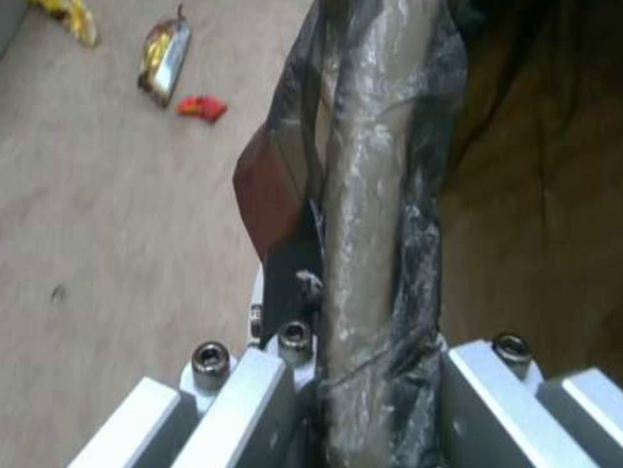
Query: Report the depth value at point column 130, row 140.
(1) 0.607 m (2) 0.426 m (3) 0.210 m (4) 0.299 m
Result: (1) 0.607 m
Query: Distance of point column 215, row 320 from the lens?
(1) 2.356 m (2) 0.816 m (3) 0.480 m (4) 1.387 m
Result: (3) 0.480 m
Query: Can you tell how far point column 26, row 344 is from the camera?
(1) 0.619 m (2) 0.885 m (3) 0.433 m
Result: (3) 0.433 m
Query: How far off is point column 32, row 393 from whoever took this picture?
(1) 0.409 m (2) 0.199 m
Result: (1) 0.409 m
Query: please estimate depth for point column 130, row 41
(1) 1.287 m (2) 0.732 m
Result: (2) 0.732 m
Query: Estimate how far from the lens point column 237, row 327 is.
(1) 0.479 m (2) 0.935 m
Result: (1) 0.479 m
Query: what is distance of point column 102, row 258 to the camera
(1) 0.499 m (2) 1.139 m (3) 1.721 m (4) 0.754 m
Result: (1) 0.499 m
